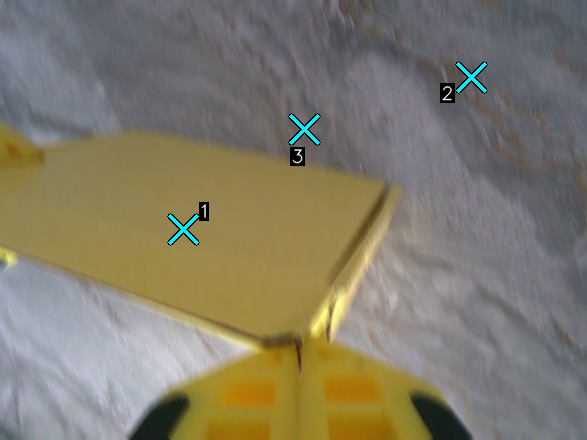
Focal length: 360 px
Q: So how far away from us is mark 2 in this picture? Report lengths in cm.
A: about 20.1 centimeters
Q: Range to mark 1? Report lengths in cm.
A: about 14.0 centimeters
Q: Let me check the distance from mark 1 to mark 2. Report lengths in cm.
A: about 17.7 centimeters
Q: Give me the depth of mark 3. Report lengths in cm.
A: about 23.8 centimeters
